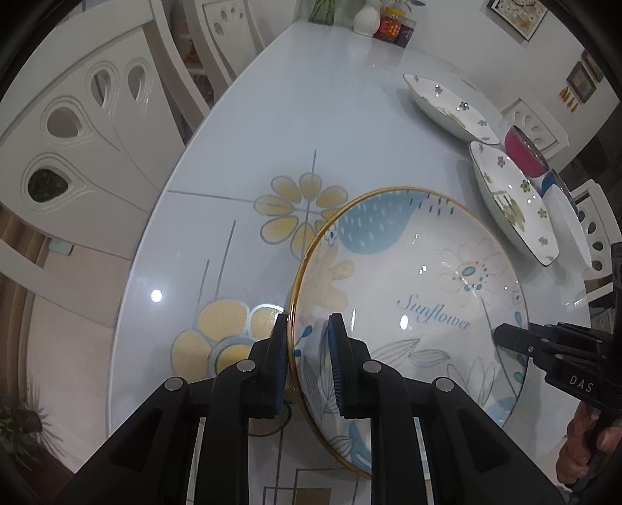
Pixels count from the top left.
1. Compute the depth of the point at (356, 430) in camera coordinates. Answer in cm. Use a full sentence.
The camera sees the point at (356, 430) at a depth of 10.2 centimeters.
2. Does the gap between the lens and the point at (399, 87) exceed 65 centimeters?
no
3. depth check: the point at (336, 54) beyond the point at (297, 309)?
yes
